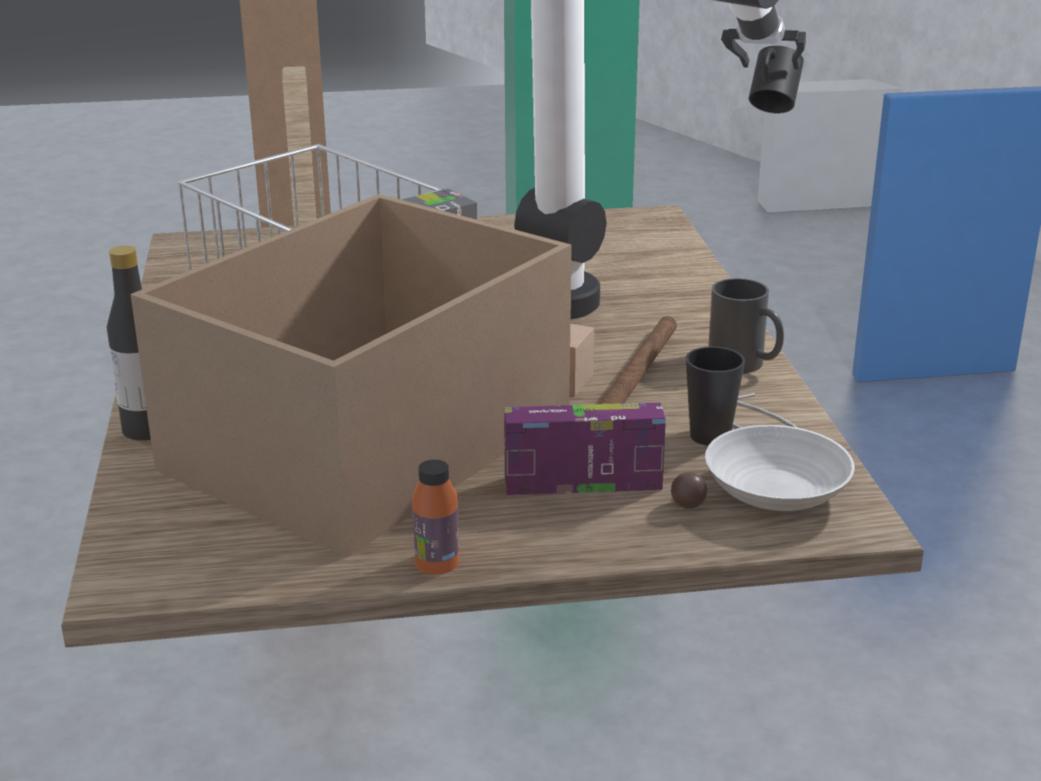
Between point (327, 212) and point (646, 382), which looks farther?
point (327, 212)

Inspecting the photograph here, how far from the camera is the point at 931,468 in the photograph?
10.686 ft

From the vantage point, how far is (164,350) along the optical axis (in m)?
1.545

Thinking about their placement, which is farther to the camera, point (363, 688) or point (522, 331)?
point (363, 688)

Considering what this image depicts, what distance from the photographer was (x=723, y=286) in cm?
187.4

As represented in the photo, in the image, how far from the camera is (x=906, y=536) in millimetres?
1515

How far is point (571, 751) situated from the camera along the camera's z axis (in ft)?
7.946

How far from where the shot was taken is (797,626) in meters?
2.730

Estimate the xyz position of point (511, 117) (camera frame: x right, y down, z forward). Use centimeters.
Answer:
(-2.2, -67.1, 352.0)

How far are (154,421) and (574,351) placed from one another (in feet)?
1.683

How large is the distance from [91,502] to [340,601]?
0.348 m

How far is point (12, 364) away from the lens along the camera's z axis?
375.2 cm

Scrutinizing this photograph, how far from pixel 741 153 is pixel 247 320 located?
386.2cm

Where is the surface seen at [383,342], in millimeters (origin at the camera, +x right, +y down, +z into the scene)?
(-137, -48, 1436)

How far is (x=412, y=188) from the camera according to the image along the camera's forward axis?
4.978 metres

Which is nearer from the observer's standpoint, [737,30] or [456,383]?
[456,383]

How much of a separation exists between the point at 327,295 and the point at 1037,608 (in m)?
1.680
